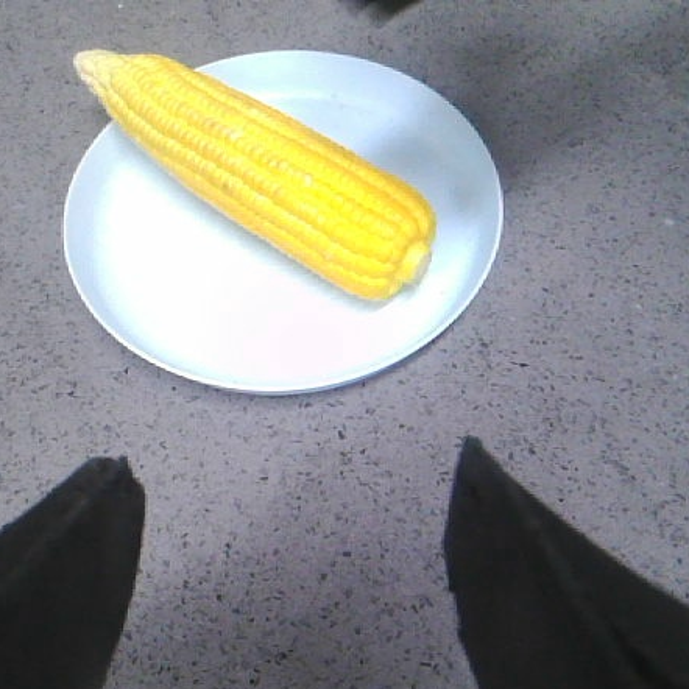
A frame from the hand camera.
The straight-line distance between the corn at (x=343, y=217) and the plate at (x=211, y=304) is 7.1cm.
Relative to the camera, the corn sits at a depth of 27.9cm.
Measured across, the corn comes to 4.5cm.
The depth at the plate is 31.6cm.
